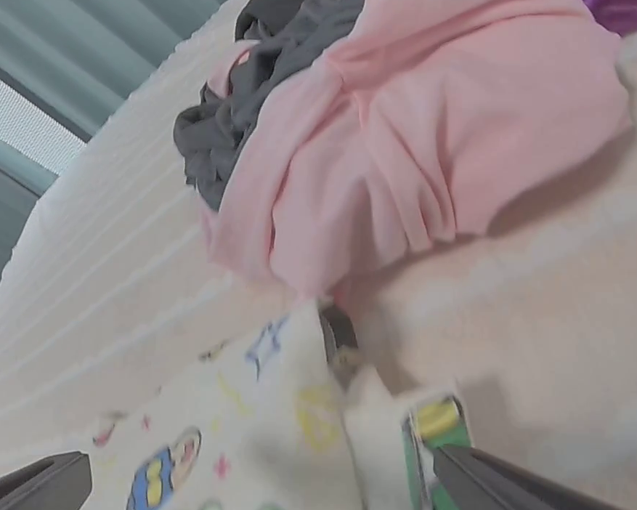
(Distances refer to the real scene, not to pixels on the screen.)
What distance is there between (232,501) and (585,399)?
12.5cm

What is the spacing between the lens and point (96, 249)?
0.466m

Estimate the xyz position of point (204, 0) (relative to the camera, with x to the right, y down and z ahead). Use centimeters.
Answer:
(-37.7, -92.5, 116.5)

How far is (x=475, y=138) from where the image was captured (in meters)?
0.130

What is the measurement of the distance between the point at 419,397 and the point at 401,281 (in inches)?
2.90

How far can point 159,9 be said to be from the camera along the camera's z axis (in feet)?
3.782

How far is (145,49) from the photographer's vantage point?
4.105 feet

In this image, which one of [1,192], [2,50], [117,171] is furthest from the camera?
[1,192]

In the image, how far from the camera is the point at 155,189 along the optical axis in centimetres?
43.6

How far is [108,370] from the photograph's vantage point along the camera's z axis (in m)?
0.286

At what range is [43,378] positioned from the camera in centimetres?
36.7

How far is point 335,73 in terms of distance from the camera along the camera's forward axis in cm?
15.1

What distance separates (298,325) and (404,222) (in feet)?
0.184

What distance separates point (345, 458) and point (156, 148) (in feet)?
1.782

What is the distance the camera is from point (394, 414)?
0.110m

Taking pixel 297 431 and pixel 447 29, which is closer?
pixel 297 431

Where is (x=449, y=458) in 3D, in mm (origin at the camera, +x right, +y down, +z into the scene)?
(33, 48, 83)

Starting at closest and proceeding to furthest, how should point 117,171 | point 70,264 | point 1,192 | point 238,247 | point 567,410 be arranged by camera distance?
1. point 567,410
2. point 238,247
3. point 70,264
4. point 117,171
5. point 1,192

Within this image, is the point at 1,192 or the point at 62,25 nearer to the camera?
the point at 62,25

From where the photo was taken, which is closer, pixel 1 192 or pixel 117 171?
pixel 117 171

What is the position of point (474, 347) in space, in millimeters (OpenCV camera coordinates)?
(62, 36, 143)

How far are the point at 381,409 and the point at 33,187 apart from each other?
206.2cm

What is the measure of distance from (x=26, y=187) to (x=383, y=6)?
2068 millimetres
